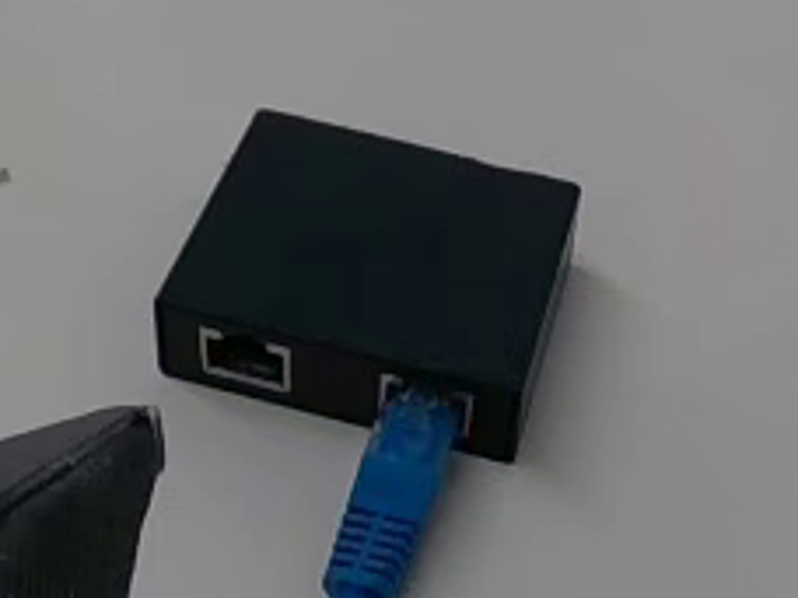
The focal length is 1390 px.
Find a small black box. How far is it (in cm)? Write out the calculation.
Pixel: (351, 267)
Opposite edges: (192, 234), (548, 325)
Apparent size = sqrt((548 - 192)**2 + (325 - 234)**2) = 367 px
Real size ~ 5.5 cm
Depth = focal length * real size / apparent size = 1390 * 5.5 / 367 = 20.8 cm
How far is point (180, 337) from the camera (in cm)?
20.2
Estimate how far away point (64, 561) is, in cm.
8.2
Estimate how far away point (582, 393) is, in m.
0.21
